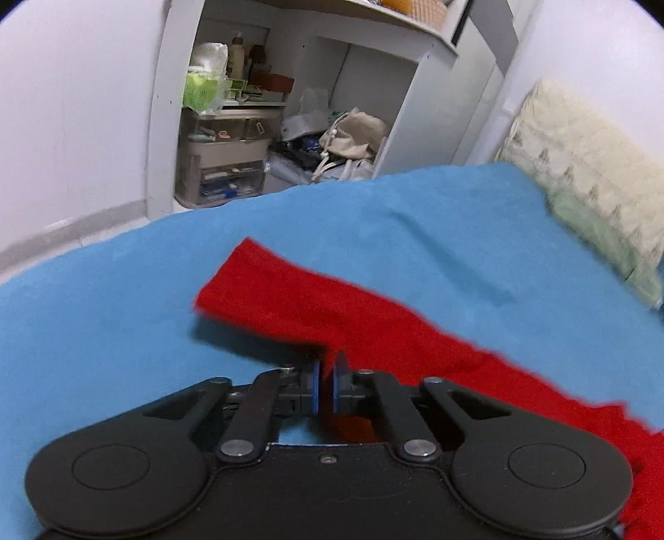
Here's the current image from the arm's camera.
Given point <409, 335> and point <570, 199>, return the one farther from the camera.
point <570, 199>
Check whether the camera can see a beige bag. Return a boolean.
true
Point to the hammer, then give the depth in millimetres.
no hammer visible
